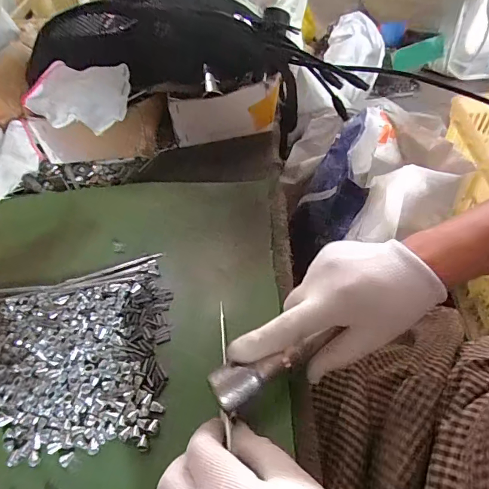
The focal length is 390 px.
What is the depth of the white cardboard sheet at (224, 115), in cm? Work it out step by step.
Edges: (171, 122), (277, 101)
Real span ≈ 13.0 cm
Apparent span = √((277 - 171)² + (122 - 101)²) = 108 px
Distance = focal length × real span / apparent span = 390 × 13.0 / 108 = 46.9 cm
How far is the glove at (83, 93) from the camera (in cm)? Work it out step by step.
Edges: (24, 98), (128, 98)
Real span ≈ 11.1 cm
Apparent span = 128 - 24 = 104 px
Distance = focal length × real span / apparent span = 390 × 11.1 / 104 = 41.6 cm
